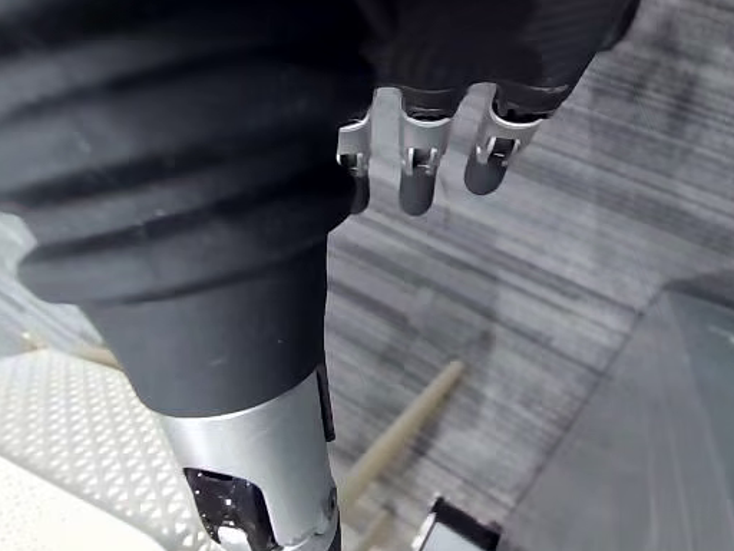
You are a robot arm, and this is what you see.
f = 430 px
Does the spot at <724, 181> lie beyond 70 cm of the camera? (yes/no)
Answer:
No.
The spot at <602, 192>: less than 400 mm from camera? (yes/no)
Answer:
No.
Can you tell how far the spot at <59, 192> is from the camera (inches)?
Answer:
Approximately 1.9 in.
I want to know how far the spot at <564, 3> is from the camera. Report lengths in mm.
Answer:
Approximately 83 mm.
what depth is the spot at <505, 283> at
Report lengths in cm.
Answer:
Approximately 63.9 cm.
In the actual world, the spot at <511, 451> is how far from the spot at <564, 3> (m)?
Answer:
Approximately 0.736 m.
